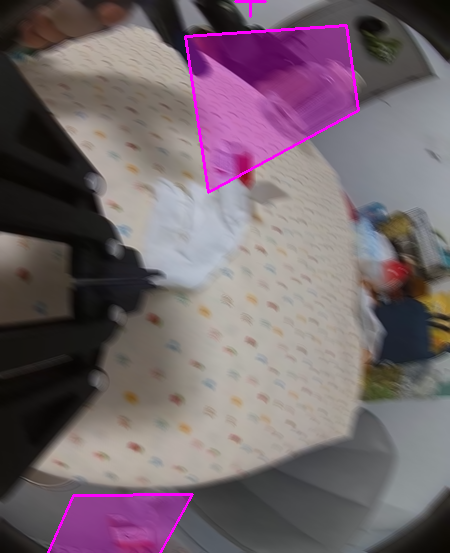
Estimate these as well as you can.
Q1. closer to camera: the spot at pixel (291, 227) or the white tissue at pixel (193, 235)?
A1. The white tissue at pixel (193, 235).

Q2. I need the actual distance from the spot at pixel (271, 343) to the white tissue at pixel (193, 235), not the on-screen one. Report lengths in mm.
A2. About 124 mm.

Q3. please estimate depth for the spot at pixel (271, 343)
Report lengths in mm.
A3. About 191 mm.

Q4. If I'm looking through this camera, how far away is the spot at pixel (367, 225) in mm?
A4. About 422 mm.

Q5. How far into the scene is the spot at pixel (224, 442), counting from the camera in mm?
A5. About 138 mm.

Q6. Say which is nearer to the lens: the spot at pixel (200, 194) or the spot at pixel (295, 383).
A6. The spot at pixel (200, 194).

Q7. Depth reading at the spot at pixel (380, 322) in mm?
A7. About 416 mm.

